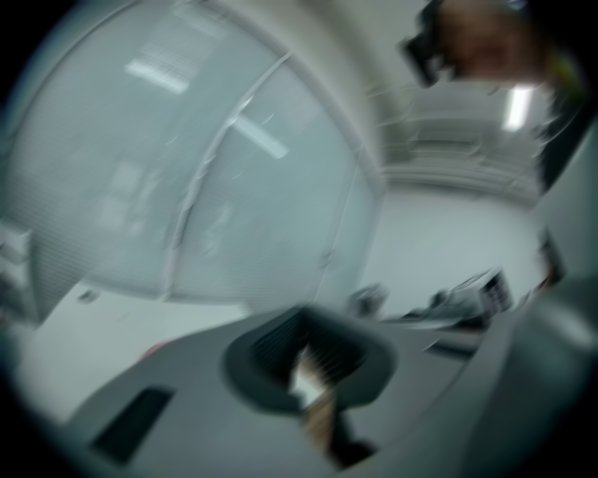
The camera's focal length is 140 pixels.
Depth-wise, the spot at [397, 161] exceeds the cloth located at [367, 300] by 1.87 m.
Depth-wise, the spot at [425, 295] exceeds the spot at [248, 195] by 0.73 m.
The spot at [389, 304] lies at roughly 1.63 m from the camera.
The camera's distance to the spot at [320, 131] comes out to 0.92 m.
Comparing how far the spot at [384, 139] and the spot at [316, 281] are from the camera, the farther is the spot at [384, 139].
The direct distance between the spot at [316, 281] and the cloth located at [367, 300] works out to 1.14 m.
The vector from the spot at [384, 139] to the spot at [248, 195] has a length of 2.49 m.
